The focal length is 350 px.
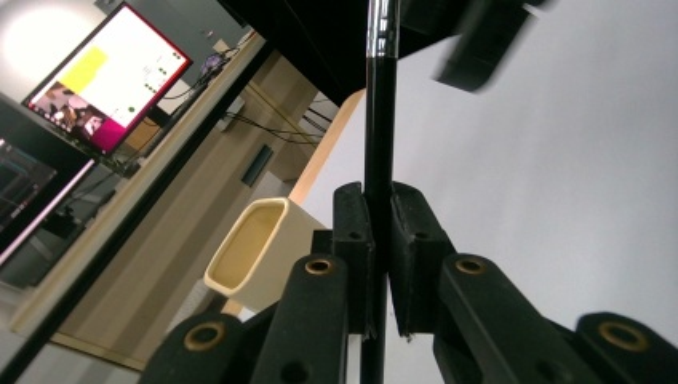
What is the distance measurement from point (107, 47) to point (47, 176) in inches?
23.79

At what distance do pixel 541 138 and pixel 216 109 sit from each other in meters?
1.062

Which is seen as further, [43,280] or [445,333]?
[43,280]

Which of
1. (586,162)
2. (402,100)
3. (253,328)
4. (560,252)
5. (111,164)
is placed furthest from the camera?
(111,164)

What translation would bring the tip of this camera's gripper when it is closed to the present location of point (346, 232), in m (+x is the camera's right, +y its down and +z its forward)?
(-0.008, 0.002, -0.032)

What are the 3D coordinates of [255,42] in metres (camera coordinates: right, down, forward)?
(-0.359, -0.632, 1.464)

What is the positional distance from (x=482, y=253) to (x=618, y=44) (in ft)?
0.679

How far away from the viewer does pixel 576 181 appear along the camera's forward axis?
0.765 ft

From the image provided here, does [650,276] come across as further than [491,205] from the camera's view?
No

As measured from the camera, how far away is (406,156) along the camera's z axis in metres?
0.388

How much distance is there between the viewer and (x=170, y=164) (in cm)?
106.5

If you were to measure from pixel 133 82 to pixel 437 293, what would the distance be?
1.841 metres

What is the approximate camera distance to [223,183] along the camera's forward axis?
1.484 metres

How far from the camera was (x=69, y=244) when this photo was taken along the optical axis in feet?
4.260

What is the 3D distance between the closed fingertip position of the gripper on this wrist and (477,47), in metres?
0.087

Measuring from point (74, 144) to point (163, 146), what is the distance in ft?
1.481

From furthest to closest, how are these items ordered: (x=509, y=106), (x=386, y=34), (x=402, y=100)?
(x=402, y=100) > (x=509, y=106) > (x=386, y=34)

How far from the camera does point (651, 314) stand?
0.166 meters

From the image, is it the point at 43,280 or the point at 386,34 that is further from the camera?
the point at 43,280

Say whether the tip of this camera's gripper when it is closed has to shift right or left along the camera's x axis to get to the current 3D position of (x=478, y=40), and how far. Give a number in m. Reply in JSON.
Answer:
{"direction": "right", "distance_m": 0.047}

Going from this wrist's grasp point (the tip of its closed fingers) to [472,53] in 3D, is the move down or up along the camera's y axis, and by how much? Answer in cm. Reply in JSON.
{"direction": "up", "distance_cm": 6.5}

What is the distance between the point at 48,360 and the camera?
42.10 inches

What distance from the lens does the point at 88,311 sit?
3.816 feet

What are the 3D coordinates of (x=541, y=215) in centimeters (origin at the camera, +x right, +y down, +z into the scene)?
(13.7, 1.6, 23.6)

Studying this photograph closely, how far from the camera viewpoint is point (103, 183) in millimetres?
1680

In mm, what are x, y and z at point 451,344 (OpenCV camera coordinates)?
(24, 32, 73)

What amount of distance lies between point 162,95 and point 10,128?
568mm
